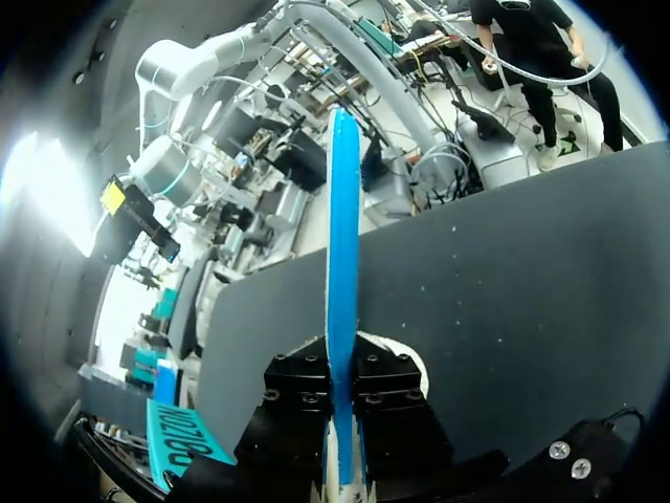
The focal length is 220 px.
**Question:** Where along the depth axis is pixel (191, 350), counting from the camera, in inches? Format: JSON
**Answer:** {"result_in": 36.8}

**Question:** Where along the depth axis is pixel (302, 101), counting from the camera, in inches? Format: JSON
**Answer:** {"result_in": 125.4}

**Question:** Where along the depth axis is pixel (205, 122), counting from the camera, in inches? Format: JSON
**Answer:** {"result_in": 143.4}

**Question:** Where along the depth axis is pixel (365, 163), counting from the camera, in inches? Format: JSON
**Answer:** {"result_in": 35.9}

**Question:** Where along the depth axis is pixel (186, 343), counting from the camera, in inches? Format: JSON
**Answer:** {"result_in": 36.5}

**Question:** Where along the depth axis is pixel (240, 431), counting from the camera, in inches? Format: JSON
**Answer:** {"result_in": 10.3}

